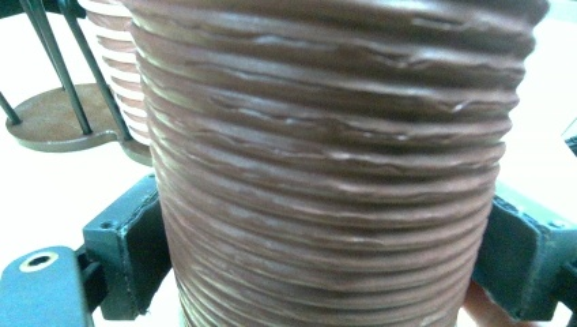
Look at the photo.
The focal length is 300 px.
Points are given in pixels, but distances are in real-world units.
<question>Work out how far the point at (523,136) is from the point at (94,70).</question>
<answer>42.4 cm</answer>
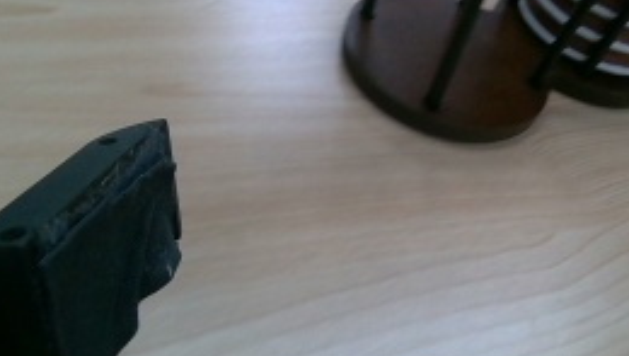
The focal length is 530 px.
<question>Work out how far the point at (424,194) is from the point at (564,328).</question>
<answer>7.0 cm</answer>
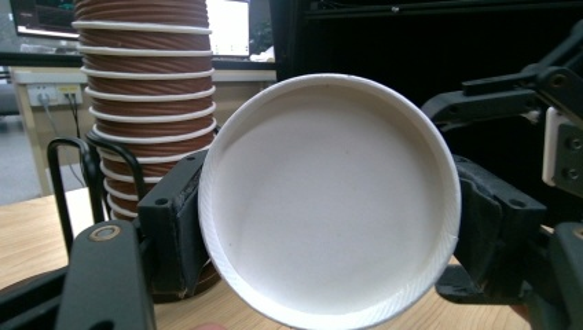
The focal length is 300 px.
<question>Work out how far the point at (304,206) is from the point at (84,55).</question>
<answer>19.4 cm</answer>
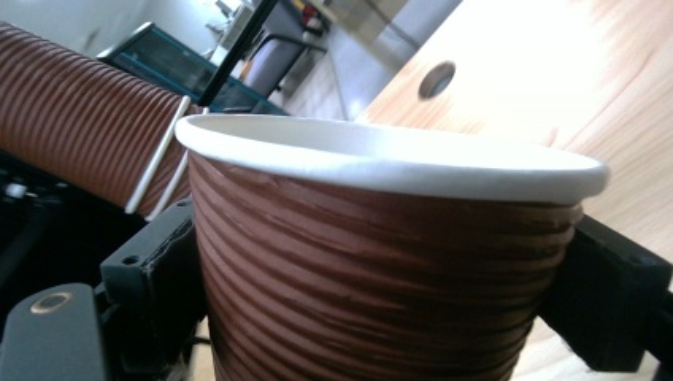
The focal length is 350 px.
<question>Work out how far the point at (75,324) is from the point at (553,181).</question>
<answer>7.6 cm</answer>
